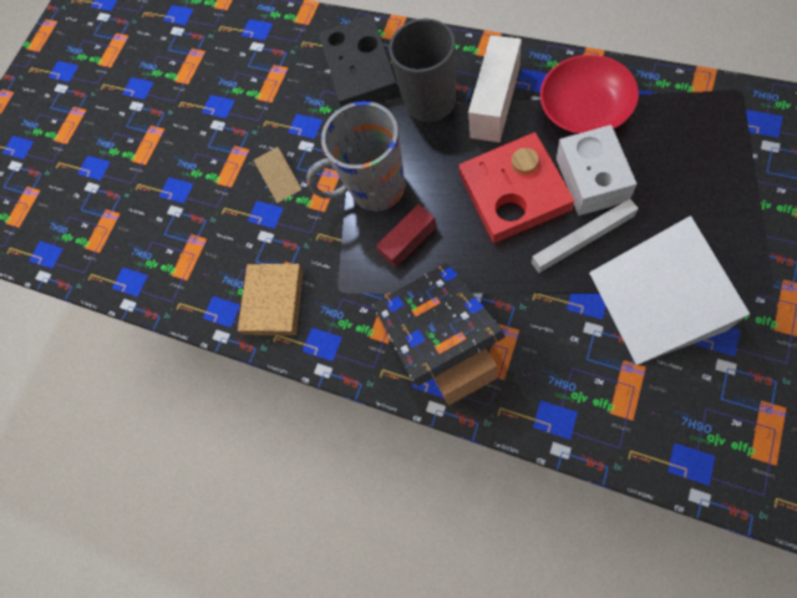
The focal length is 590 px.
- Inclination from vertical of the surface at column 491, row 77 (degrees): 90
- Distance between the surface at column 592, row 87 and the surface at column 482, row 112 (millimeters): 180
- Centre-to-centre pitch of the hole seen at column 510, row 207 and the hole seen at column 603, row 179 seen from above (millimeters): 118
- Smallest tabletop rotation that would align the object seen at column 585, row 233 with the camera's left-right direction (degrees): 29
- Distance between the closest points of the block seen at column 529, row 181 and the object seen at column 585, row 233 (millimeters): 35
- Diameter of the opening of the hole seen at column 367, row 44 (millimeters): 32
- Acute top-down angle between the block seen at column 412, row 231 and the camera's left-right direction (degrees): 45
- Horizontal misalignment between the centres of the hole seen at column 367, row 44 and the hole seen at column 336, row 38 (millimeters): 52
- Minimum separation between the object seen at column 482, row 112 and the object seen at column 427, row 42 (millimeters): 33
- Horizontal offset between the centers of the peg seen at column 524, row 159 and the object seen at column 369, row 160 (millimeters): 205
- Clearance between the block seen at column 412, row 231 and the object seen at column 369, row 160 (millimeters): 36
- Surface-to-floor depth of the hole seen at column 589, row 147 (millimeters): 7
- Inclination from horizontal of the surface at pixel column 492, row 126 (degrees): 90
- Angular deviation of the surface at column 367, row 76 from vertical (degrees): 90
